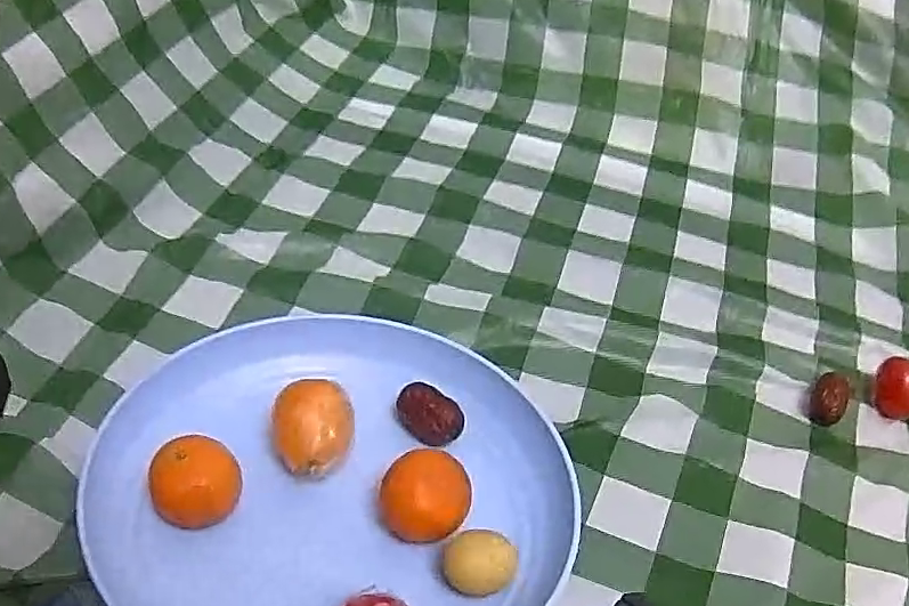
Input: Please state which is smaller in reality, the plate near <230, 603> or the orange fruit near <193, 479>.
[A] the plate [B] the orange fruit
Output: [B] the orange fruit
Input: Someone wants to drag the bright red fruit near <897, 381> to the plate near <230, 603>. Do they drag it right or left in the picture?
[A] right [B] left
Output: [B] left
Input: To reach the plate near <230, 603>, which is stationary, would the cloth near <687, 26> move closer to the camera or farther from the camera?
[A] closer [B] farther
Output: [A] closer
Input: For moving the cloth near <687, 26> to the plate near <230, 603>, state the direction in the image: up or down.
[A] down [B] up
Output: [A] down
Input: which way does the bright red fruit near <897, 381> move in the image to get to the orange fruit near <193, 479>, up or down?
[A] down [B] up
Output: [A] down
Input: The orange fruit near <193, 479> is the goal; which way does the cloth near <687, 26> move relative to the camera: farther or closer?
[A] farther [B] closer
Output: [B] closer
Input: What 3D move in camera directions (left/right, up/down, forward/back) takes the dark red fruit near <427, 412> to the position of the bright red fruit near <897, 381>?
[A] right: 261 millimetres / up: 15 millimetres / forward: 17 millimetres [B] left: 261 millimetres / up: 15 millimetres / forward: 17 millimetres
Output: [A] right: 261 millimetres / up: 15 millimetres / forward: 17 millimetres
